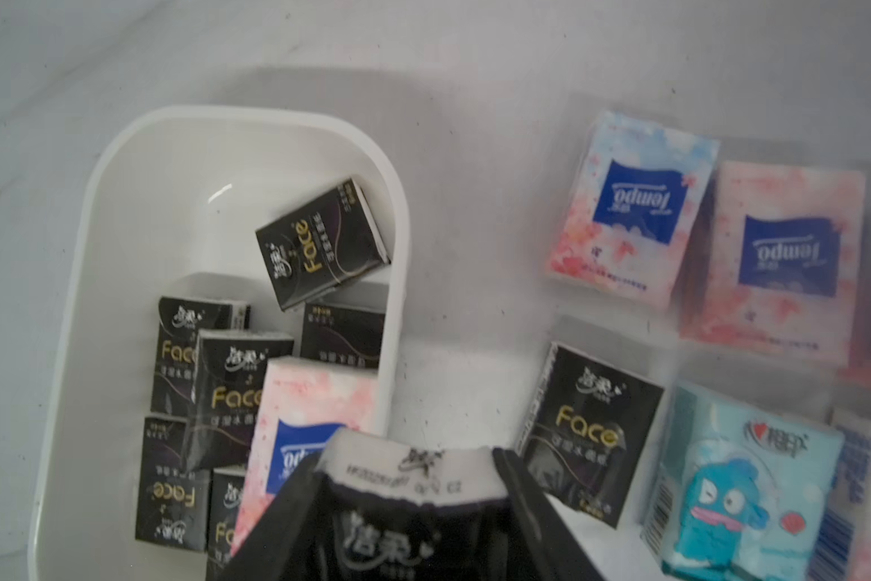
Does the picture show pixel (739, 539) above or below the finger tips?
below
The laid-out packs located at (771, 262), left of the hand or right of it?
right
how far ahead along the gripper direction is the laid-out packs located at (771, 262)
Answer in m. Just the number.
0.077
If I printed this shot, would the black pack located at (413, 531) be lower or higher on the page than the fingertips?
lower
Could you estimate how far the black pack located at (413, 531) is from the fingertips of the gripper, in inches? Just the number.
1.1
